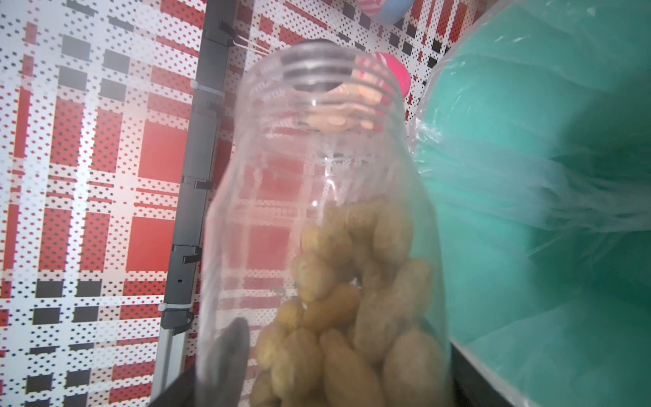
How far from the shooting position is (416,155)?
202mm

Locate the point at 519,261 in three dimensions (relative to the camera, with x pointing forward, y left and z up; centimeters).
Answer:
(22.9, -19.1, -5.7)

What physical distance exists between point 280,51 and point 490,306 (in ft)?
1.26

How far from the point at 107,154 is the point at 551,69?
458mm

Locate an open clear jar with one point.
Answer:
(316,211)

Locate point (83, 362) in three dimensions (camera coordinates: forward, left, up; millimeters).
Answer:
(292, 314, -193)

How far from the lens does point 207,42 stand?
270 mm

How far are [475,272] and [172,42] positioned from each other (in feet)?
1.38

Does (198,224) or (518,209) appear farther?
(198,224)

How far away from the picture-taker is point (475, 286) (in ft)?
0.65

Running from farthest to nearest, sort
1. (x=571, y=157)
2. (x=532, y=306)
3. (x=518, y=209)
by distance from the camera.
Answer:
(x=571, y=157), (x=518, y=209), (x=532, y=306)

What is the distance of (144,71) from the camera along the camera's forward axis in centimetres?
28.0

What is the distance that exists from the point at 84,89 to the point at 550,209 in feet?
1.76

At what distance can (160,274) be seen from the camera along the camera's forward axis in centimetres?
31.7

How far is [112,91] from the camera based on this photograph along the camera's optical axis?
0.27 meters

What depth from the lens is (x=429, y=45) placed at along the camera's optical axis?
1.509 ft

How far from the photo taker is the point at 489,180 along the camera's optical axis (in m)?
0.23

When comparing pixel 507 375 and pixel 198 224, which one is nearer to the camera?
pixel 507 375
